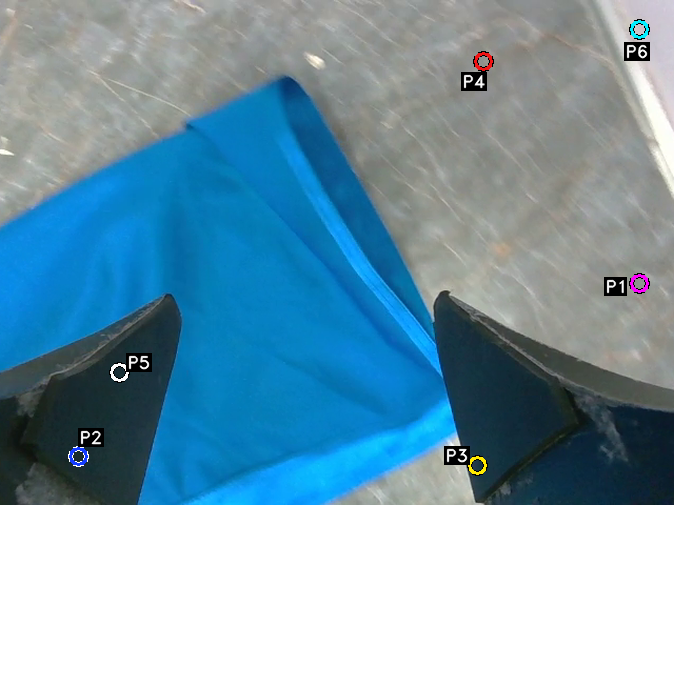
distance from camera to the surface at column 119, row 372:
99 mm
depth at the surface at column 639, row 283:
276 mm
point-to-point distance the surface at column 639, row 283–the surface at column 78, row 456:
298 mm
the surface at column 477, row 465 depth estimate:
113 mm
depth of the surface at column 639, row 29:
278 mm
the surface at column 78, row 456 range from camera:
81 mm
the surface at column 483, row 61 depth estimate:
267 mm
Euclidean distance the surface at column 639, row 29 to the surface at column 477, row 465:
287 mm
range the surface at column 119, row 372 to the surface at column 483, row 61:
255 mm
